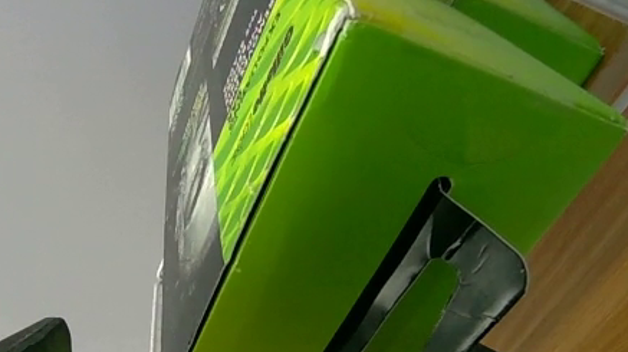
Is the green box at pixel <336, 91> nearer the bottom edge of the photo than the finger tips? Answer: No
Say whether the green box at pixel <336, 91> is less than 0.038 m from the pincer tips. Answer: No
